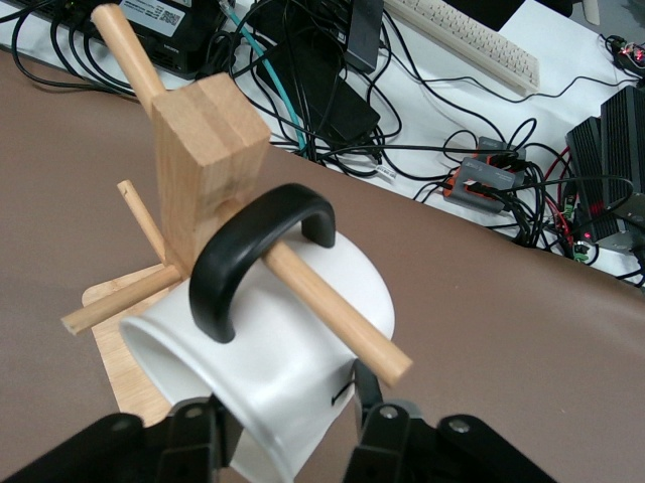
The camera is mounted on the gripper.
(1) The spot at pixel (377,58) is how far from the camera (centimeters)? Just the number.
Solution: 68
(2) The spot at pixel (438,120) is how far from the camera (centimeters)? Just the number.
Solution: 67
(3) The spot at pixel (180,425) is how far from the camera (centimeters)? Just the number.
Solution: 11
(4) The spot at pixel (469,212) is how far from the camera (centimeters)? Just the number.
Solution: 61
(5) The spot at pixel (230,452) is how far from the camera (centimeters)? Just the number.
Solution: 13
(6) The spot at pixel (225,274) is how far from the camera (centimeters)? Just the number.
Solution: 10
